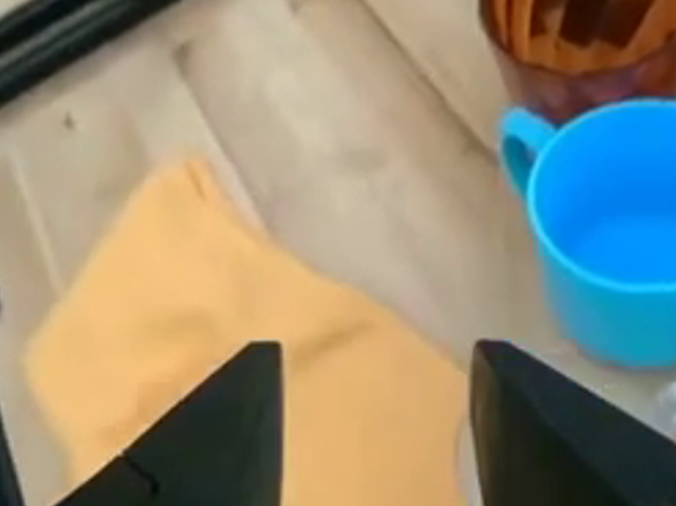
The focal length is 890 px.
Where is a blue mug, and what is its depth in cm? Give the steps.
Position in the image: (644, 232)
Opposite edges: (628, 99), (656, 367)
Size in the image = √((656 − 628)² + (367 − 99)²) = 269 px
Physical size ≈ 11.4 cm
Depth = focal length × physical size / size in the image = 890 × 11.4 / 269 = 37.7 cm
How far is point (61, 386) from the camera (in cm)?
50.1
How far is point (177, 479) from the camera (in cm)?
7.0
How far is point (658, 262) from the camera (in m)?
0.41
